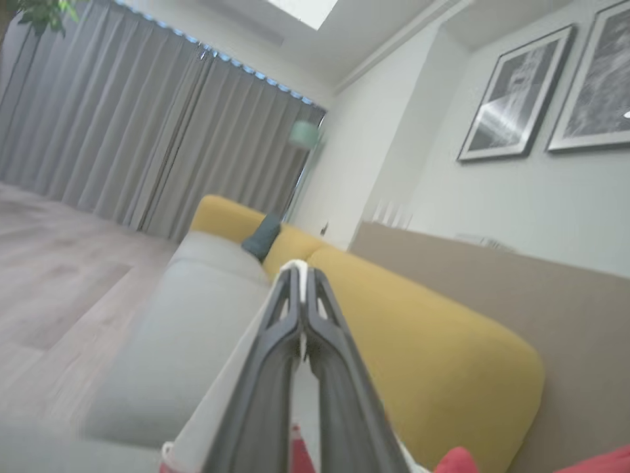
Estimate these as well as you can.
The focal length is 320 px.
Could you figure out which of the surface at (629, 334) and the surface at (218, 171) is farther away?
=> The surface at (218, 171), I'd say.
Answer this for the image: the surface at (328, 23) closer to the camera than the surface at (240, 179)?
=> yes
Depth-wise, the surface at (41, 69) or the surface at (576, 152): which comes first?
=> The surface at (576, 152).
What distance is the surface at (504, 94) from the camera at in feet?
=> Looks like 5.4ft.
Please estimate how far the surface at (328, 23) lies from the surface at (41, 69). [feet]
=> 9.2ft or so.
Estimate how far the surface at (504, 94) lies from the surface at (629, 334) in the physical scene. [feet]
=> Straight line: 4.5ft.
